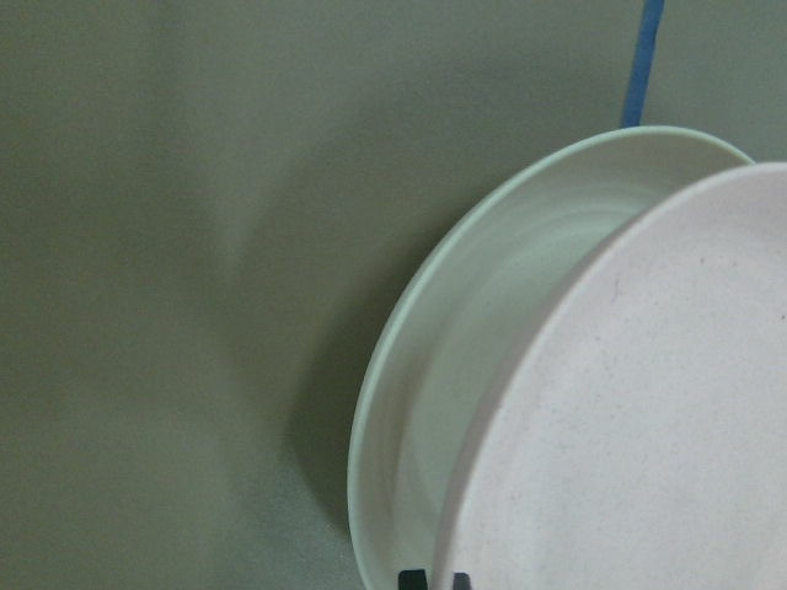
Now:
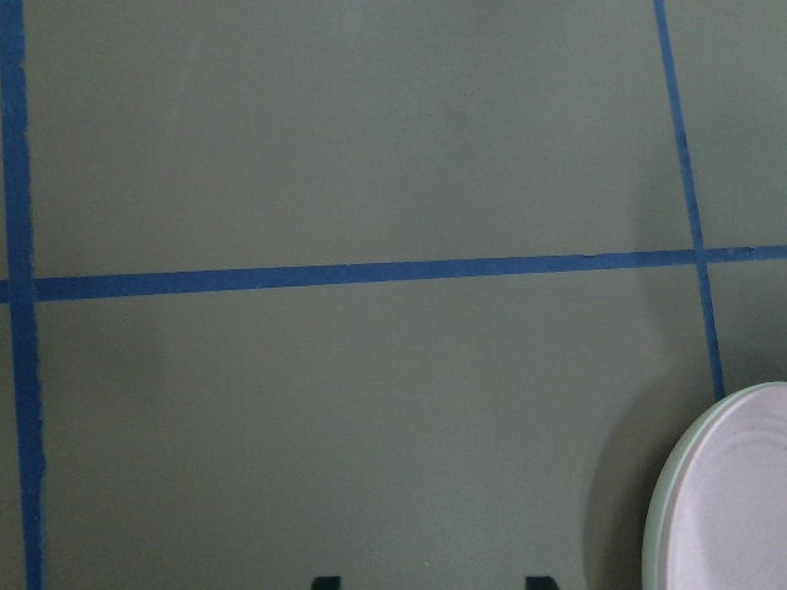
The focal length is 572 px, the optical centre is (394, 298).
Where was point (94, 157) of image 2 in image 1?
out of view
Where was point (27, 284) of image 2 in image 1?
out of view
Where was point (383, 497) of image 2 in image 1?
out of view
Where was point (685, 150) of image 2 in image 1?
out of view
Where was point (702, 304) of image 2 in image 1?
out of view
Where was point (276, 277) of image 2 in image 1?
out of view
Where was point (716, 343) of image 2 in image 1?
[642, 58]
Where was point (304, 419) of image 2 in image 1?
out of view
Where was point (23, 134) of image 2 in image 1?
out of view
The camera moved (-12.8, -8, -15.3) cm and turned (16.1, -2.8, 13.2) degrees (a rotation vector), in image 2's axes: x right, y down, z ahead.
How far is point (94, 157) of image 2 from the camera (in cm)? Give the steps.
In image 1: out of view, so can't triangulate
Estimated depth ≈ 25.7 cm
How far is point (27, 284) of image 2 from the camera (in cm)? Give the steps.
In image 1: out of view, so can't triangulate
Estimated depth ≈ 24.3 cm
